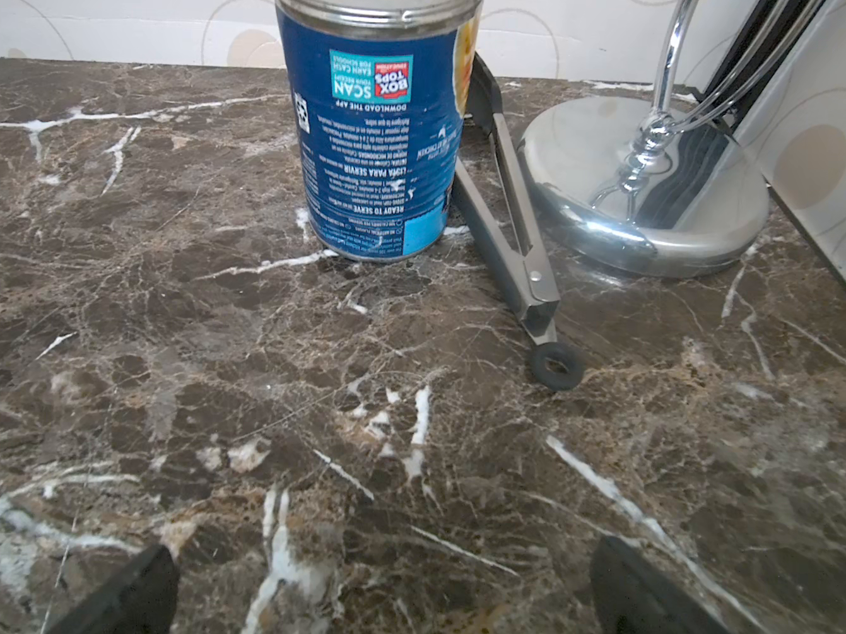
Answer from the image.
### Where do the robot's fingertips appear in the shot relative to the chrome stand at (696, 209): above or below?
In the shot, the robot's fingertips are below the chrome stand at (696, 209).

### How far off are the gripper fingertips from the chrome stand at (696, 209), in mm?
Close to 251 mm.

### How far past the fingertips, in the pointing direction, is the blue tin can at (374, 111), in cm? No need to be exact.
Estimated 12 cm.

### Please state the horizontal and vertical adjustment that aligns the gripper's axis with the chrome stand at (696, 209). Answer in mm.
Go 174 mm right and 35 mm up.

